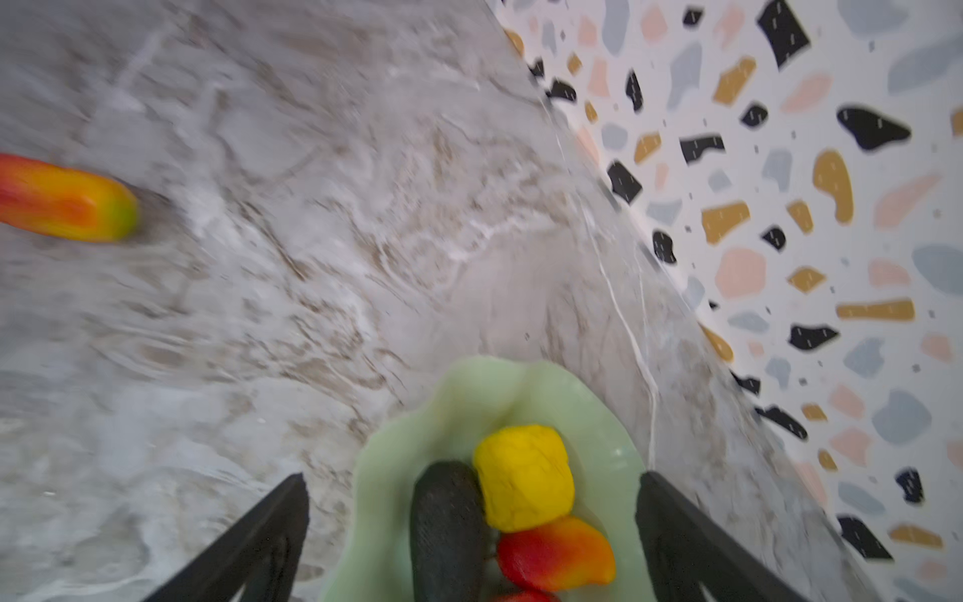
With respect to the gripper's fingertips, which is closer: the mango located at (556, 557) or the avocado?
avocado
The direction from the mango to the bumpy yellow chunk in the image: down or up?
up
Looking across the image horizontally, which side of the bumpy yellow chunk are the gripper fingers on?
left
